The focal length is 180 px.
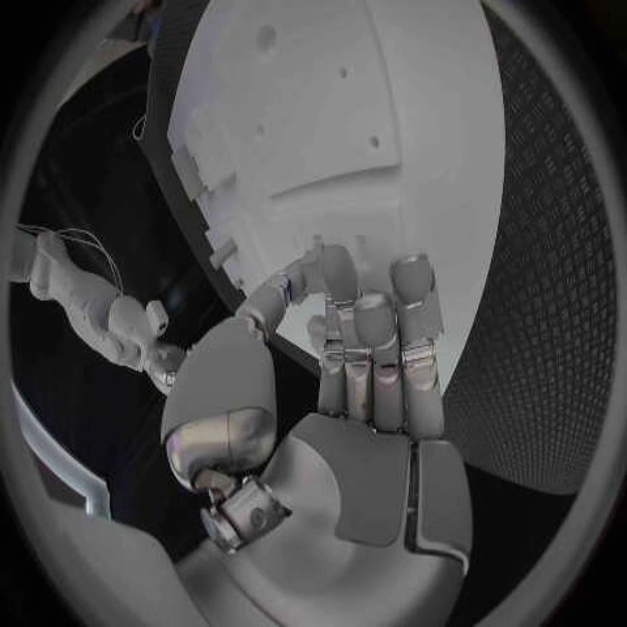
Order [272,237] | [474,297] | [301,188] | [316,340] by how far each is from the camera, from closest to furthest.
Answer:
[474,297] < [301,188] < [272,237] < [316,340]

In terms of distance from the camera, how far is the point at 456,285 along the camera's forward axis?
0.268ft

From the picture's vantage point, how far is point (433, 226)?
7.4 cm

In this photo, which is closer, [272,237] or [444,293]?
[444,293]

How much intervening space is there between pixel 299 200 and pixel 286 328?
188 mm

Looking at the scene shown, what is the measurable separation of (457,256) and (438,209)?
0.075 ft

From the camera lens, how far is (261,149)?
0.101 meters

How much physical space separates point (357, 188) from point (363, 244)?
0.026 meters

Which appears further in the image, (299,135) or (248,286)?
(248,286)

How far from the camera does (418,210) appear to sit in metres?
0.075

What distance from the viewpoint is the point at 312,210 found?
0.115 metres

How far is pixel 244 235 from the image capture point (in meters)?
0.187

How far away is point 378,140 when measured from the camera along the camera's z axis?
0.063m

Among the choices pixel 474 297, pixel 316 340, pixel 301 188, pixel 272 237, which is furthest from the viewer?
pixel 316 340

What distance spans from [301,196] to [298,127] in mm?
40

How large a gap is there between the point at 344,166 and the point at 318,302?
11.2 centimetres

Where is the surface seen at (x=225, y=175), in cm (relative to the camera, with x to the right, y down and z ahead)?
(-8.9, -10.8, 14.1)

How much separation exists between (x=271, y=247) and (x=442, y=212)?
0.145 m

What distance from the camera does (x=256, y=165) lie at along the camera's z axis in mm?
113

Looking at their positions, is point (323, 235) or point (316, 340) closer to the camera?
point (323, 235)

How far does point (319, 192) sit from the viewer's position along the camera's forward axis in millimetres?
104

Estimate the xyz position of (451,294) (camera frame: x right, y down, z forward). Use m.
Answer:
(0.080, -0.009, 0.087)

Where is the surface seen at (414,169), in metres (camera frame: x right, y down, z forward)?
(0.046, -0.053, 0.064)
